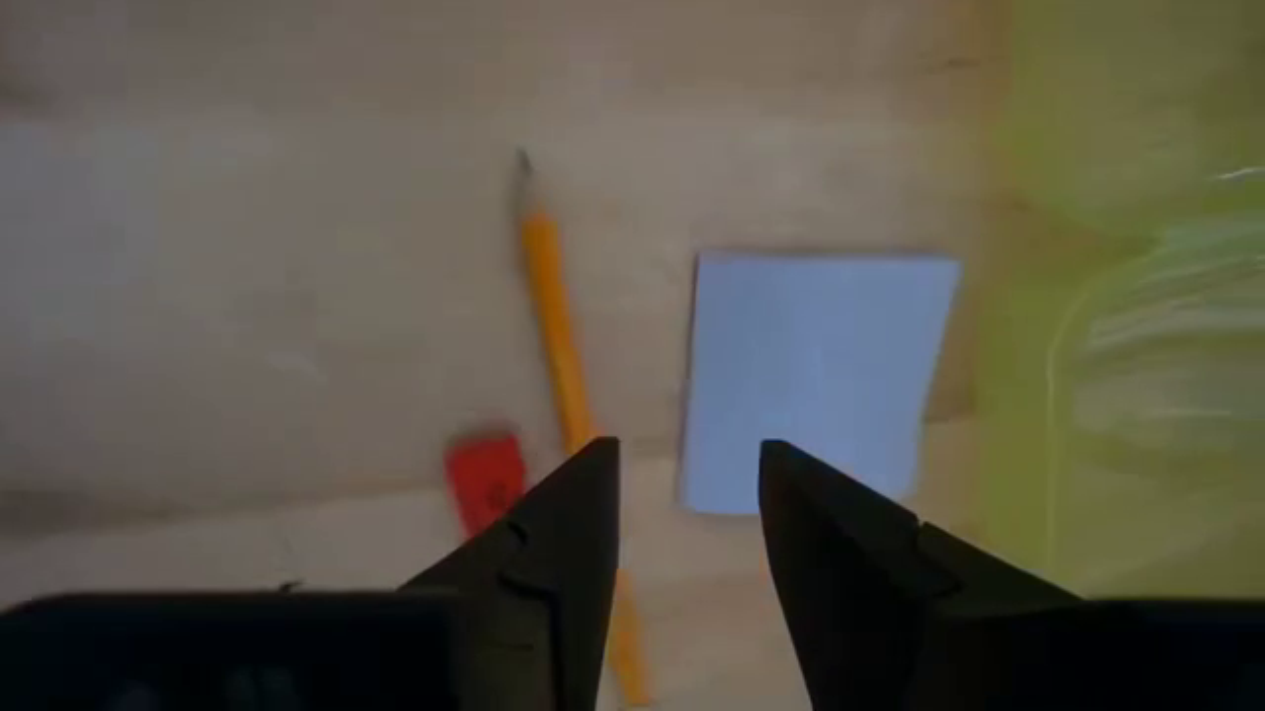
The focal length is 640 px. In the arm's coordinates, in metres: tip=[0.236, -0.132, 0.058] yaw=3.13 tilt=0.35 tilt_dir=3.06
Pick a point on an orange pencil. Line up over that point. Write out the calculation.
Orange pencil: at (564, 366)
Where the gripper would land: (591, 349)
Gap right in the picture ≈ -0.008 m
Gap up in the picture ≈ -0.003 m
Picture right, in the arm's axes = (cos(yaw), sin(yaw)) = (cos(3.13), sin(3.13)) = (-1.000, 0.012)
Picture up, in the arm's axes = (-sin(yaw), cos(yaw)) = (-0.012, -1.000)
Move = gap right × picture right + gap up × picture up = -0.008 × (-1.000, 0.012) + (-0.003) × (-0.012, -1.000) = (0.008, 0.003) m
Target = tip + move = (0.236, -0.132) + (0.008, 0.003) = (0.244, -0.129) m
Distance to move = √(0.008² + 0.003²) = 0.009 m
Lined up to begin with (within 0.02 m)? 0.009 < 0.02, so yes
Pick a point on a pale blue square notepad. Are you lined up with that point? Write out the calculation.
Pale blue square notepad: at (815, 372)
Where the gripper would land: (591, 349)
Gap right in the picture ≈ 0.065 m
Gap up in the picture ≈ -0.013 m
Picture right, in the arm's axes = (cos(yaw), sin(yaw)) = (cos(3.13), sin(3.13)) = (-1.000, 0.012)
Picture up, in the arm's axes = (-sin(yaw), cos(yaw)) = (-0.012, -1.000)
Move = gap right × picture right + gap up × picture up = 0.065 × (-1.000, 0.012) + (-0.013) × (-0.012, -1.000) = (-0.065, 0.014) m
Target = tip + move = (0.236, -0.132) + (-0.065, 0.014) = (0.171, -0.118) m
Distance to move = √((-0.065)² + 0.014²) = 0.066 m
Lined up (within 0.02 m)? 0.066 ≥ 0.02, so no
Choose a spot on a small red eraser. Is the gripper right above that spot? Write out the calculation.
Small red eraser: at (485, 484)
Where the gripper would land: (591, 349)
Gap right in the picture ≈ -0.032 m
Gap up in the picture ≈ -0.032 m
Picture right, in the arm's axes = (cos(yaw), sin(yaw)) = (cos(3.13), sin(3.13)) = (-1.000, 0.012)
Picture up, in the arm's axes = (-sin(yaw), cos(yaw)) = (-0.012, -1.000)
Move = gap right × picture right + gap up × picture up = -0.032 × (-1.000, 0.012) + (-0.032) × (-0.012, -1.000) = (0.032, 0.032) m
Target = tip + move = (0.236, -0.132) + (0.032, 0.032) = (0.268, -0.100) m
Distance to move = √(0.032² + 0.032²) = 0.045 m
Lined up (within 0.02 m)? 0.045 ≥ 0.02, so no
